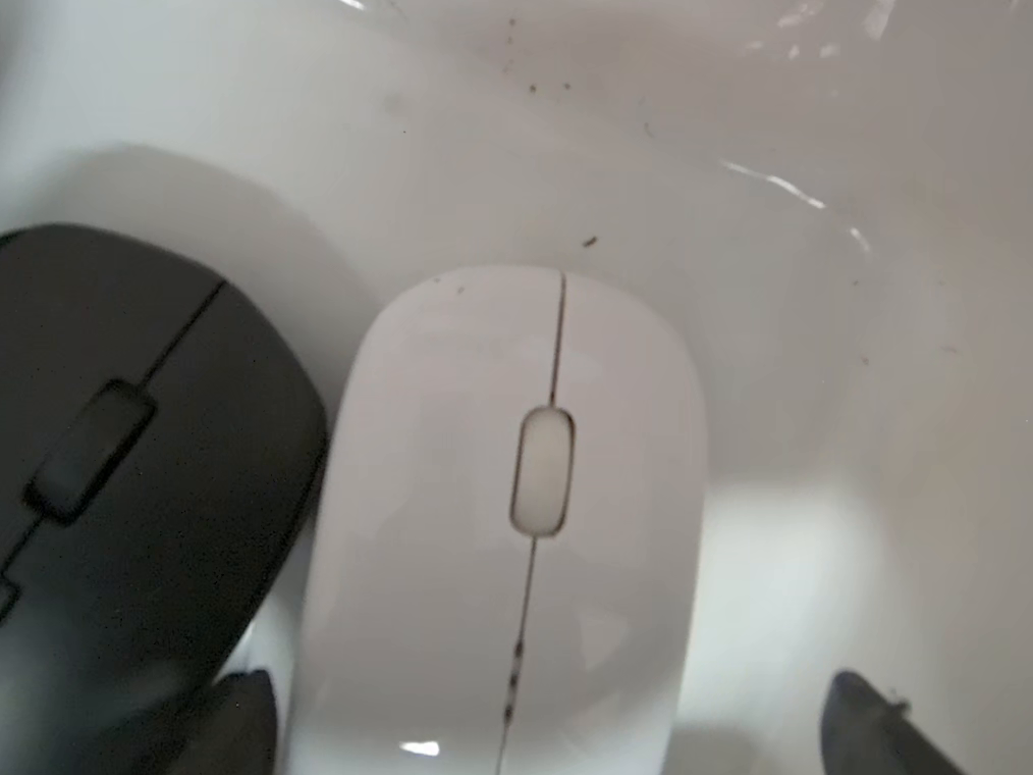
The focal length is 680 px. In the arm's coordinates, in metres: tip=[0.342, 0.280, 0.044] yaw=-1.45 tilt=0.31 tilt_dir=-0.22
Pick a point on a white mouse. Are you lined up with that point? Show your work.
White mouse: pixel (508, 519)
Going straight down, the gripper lands at: (551, 707)
Gap right in the picture ≈ -0.006 m
Gap up in the picture ≈ 0.027 m
Picture right, in the arm's axes = (cos(yaw), sin(yaw)) = (cos(-1.45), sin(-1.45)) = (0.121, -0.993)
Picture up, in the arm's axes = (-sin(yaw), cos(yaw)) = (0.993, 0.121)
Move = gap right × picture right + gap up × picture up = -0.006 × (0.121, -0.993) + 0.027 × (0.993, 0.121) = (0.026, 0.009) m
New position = tip + move = (0.342, 0.280) + (0.026, 0.009) = (0.368, 0.289) m
Distance to move = √(0.026² + 0.009²) = 0.028 m
Lined up (within 0.02 m)? 0.028 ≥ 0.02, so no
